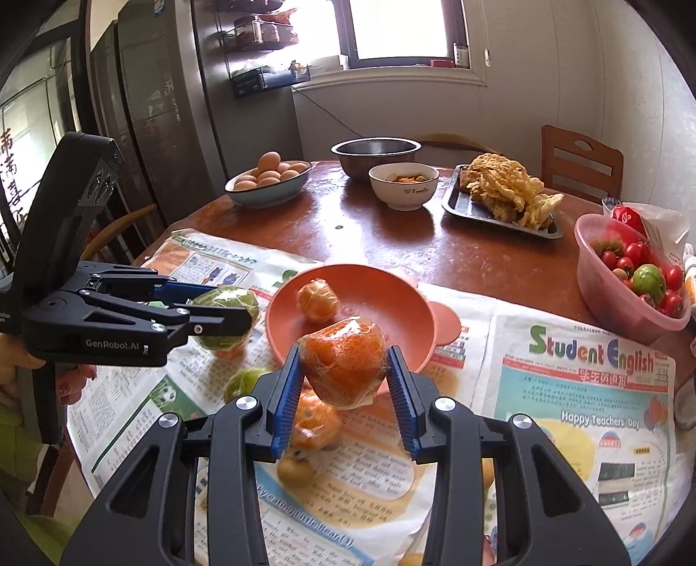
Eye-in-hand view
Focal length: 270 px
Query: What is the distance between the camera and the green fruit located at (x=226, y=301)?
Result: 16.3 centimeters
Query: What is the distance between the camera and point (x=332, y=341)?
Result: 11.1 centimeters
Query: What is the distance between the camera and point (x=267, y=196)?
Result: 45.9 centimeters
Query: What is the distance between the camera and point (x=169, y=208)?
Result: 98.7 centimeters
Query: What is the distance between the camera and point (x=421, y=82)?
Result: 88.1 centimeters
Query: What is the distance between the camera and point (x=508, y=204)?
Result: 35.1 centimeters
